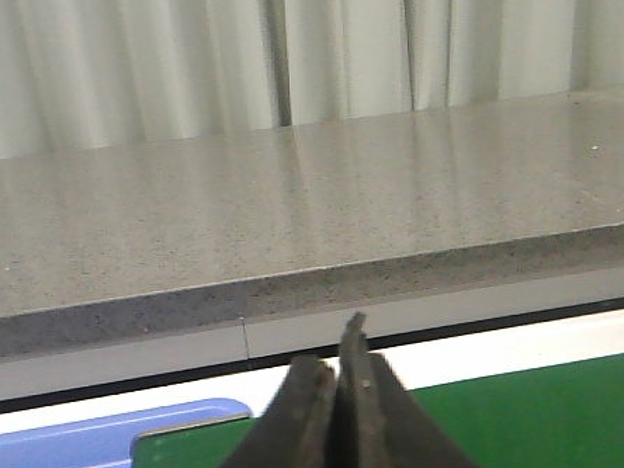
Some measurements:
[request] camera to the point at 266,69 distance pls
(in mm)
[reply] around 1176 millimeters
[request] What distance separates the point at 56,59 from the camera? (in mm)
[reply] around 1148 millimeters
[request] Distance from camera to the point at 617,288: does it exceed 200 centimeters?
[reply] no
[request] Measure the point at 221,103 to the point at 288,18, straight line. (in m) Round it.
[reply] around 0.19 meters
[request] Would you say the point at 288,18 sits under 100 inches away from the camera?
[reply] yes
